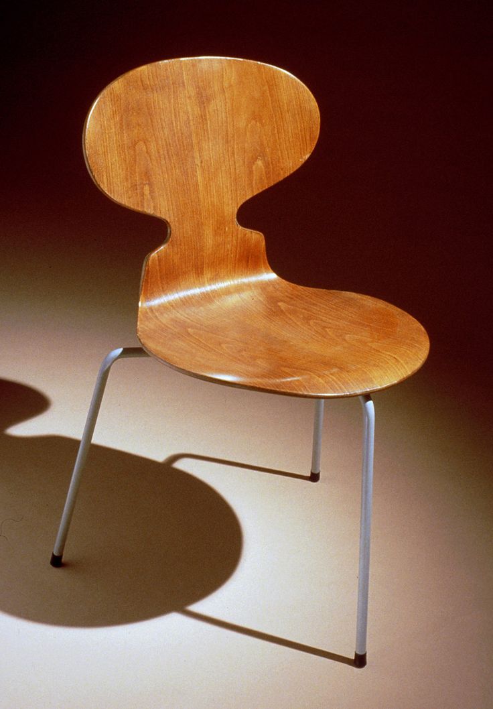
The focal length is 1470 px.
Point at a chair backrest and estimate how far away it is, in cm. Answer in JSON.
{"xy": [200, 155], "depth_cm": 227.3}
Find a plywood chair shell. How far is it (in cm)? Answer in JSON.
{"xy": [218, 259], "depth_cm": 232.2}
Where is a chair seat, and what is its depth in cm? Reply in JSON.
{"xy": [284, 338], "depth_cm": 214.8}
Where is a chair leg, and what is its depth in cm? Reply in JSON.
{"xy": [365, 531], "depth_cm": 204.7}
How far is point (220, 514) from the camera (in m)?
2.390
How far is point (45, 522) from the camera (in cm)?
233.5
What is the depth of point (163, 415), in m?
2.674
